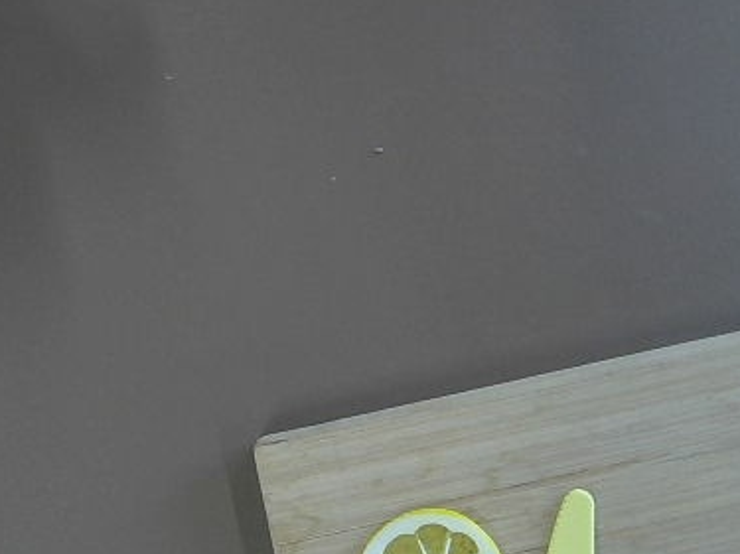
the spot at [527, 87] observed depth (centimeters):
38.2
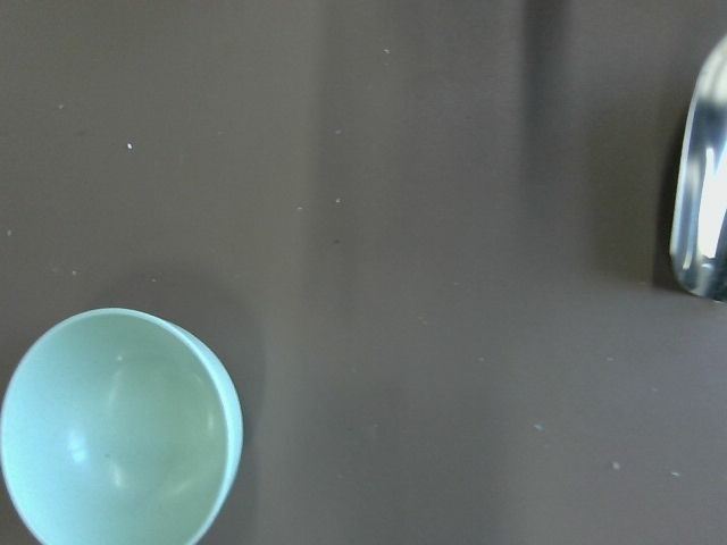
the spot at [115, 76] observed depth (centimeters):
34.9
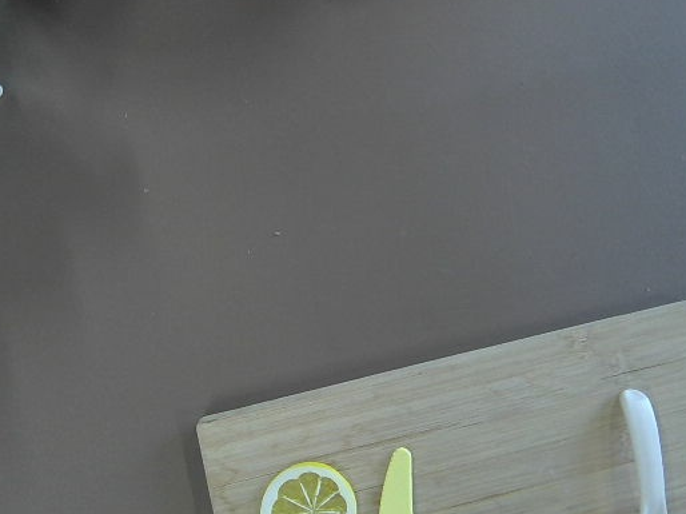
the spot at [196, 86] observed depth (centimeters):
41.5
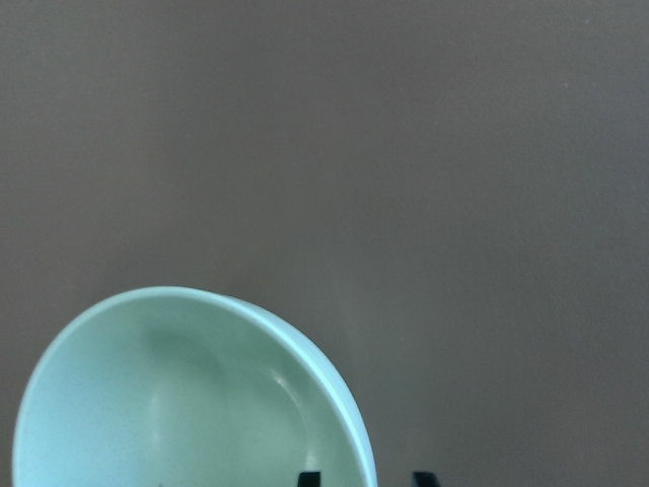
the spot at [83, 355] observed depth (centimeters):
17.0
